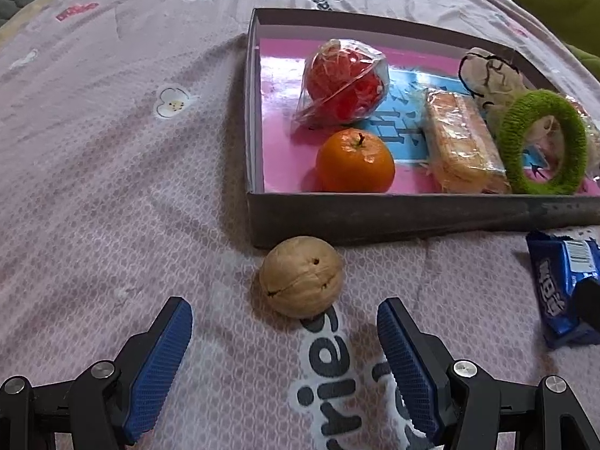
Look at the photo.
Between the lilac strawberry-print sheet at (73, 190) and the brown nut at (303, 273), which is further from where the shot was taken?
That's the lilac strawberry-print sheet.
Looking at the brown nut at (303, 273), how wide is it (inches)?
Best guess: 1.3 inches.
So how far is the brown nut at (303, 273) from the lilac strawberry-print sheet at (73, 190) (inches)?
I get 5.1 inches.
